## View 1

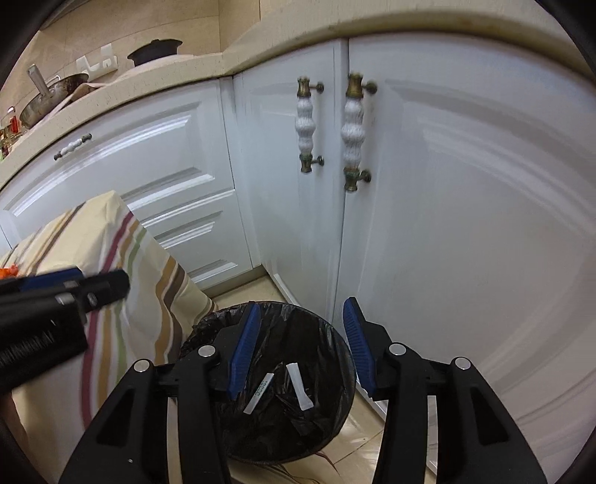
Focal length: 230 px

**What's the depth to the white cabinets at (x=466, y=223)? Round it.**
About 0.14m.

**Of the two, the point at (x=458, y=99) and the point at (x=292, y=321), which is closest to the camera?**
The point at (x=458, y=99).

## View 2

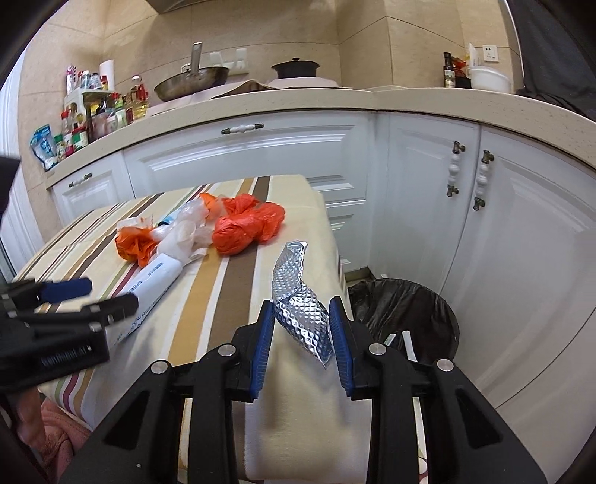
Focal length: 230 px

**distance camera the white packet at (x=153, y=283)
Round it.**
About 0.17m.

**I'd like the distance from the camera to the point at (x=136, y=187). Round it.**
About 0.57m.

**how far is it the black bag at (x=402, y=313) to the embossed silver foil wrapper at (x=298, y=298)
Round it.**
About 0.46m.

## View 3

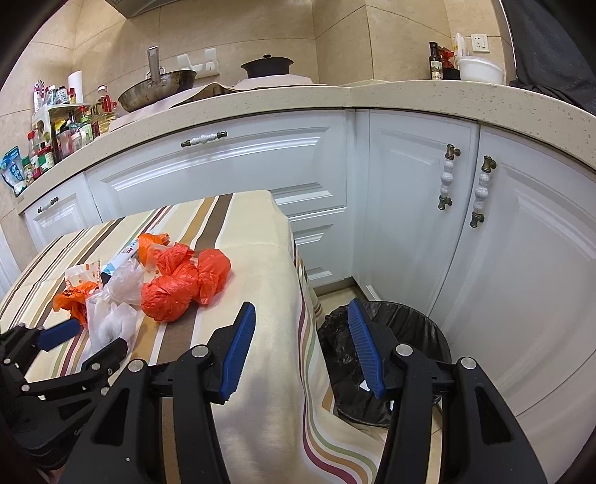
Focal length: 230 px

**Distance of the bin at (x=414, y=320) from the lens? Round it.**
About 0.43m.

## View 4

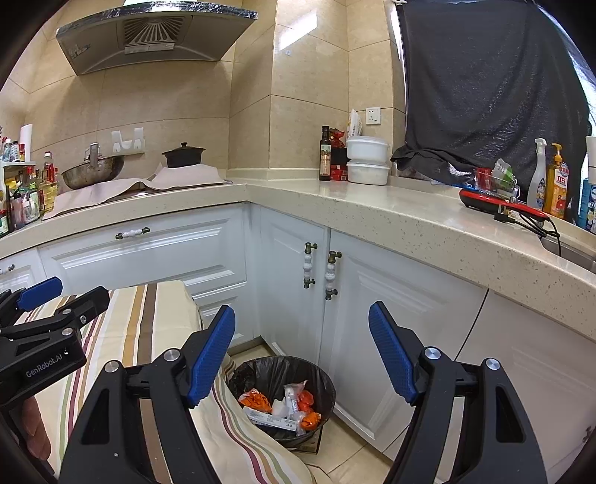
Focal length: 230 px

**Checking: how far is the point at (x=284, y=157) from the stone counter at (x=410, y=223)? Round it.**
About 0.71m.

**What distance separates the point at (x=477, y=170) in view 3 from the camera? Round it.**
About 0.27m.

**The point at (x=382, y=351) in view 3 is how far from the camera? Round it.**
About 0.08m.

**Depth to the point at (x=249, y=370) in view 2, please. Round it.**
About 0.07m.

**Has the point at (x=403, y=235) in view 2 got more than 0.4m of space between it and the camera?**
Yes.

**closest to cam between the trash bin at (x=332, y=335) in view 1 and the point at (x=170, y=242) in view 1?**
The trash bin at (x=332, y=335) in view 1.

